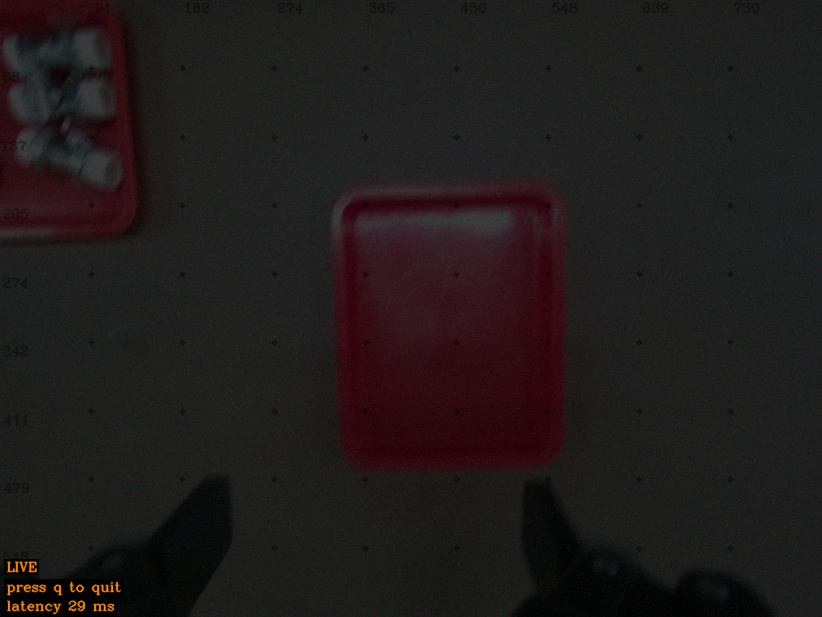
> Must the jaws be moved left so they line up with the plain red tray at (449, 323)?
no
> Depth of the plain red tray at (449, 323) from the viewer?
600 mm
